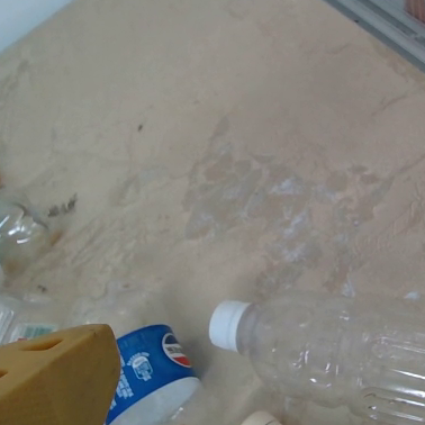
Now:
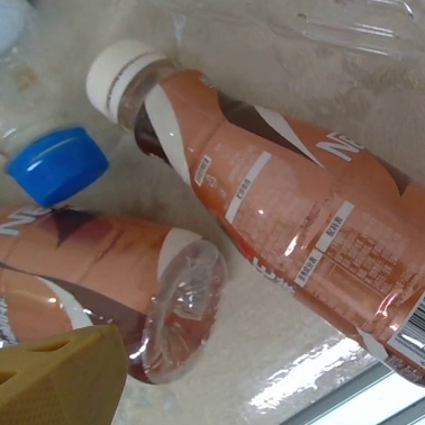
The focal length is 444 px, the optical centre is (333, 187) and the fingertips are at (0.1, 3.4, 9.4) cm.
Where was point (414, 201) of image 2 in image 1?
out of view
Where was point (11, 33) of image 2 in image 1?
[181, 400]
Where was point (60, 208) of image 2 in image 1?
out of view
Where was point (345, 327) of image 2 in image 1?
out of view
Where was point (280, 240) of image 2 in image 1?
out of view
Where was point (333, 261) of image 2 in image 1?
out of view
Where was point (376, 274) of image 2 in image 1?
out of view
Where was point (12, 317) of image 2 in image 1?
out of view
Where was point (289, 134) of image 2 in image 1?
out of view
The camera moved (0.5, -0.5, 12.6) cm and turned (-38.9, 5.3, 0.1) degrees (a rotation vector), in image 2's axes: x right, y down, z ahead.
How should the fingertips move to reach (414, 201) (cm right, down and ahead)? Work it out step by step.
Same point in image 1: out of view, so can't triangulate
Depth ≈ 13.8 cm
Right of the camera = (x − centre x) × depth / focal length = (414 − 333) × 13.8 / 444 = 2.5 cm
Down from the camera = (y − centre y) × depth / focal length = (201 − 187) × 13.8 / 444 = 0.4 cm
Offset = (right, down, depth) − fingertips = (2.5, 0.4, 13.8) − (0.1, 3.4, 9.4) = (2.4, -3.0, 4.4) cm
Would the fingertips close on that exact spot? no
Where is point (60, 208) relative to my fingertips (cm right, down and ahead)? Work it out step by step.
Same point in image 1: out of view, so can't triangulate
Depth ≈ 17.3 cm
Right of the camera ≈ -10.8 cm
Down from the camera ≈ 0.8 cm
Offset = (right, down, depth) − fingertips = (-10.8, 0.8, 17.3) − (0.1, 3.4, 9.4) = (-10.9, -2.6, 7.9) cm
Would the fingertips close on that exact spot? no
